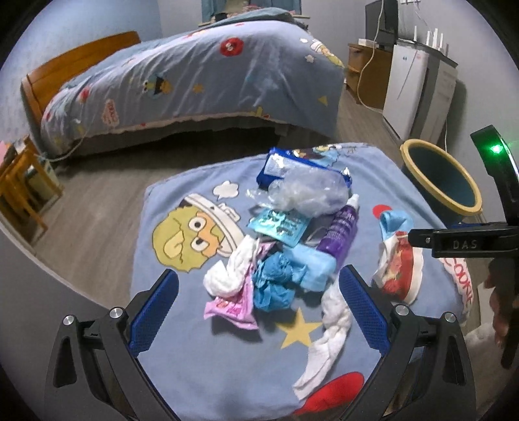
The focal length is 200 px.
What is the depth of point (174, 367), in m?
0.165
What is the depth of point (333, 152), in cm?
38.3
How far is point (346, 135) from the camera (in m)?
0.897
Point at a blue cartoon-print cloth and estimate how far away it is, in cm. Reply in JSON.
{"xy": [195, 356], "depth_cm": 17.7}
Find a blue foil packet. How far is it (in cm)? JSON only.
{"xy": [279, 162], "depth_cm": 30.8}
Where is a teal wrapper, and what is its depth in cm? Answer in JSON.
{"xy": [279, 224], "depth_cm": 26.3}
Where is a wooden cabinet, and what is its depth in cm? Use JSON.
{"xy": [370, 74], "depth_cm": 102.4}
